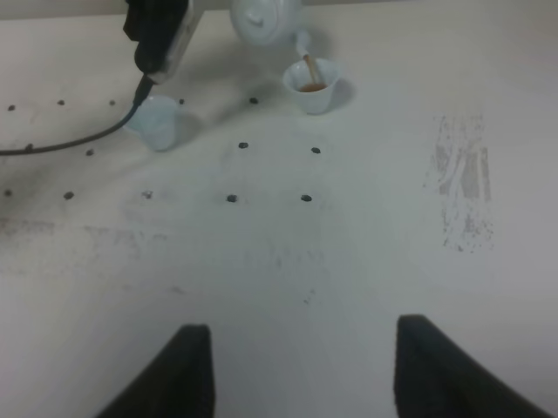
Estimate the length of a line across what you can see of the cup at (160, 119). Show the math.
True span ≈ 5.3 cm
Endpoints: (143, 141), (175, 103)
Apparent span = √((175 - 143)² + (141 - 103)²) = 50 px
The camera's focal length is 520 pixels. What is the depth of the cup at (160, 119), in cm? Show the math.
Distance from the camera = focal length × true span / apparent span = 520 × 5.3 / 50 = 55.1 cm
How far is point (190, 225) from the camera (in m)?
0.49
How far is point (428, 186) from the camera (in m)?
0.47
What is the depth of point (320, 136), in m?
0.54
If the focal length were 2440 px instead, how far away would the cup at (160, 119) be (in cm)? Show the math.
Distance from the camera = focal length × true span / apparent span = 2440 × 5.3 / 50 = 258.6 cm
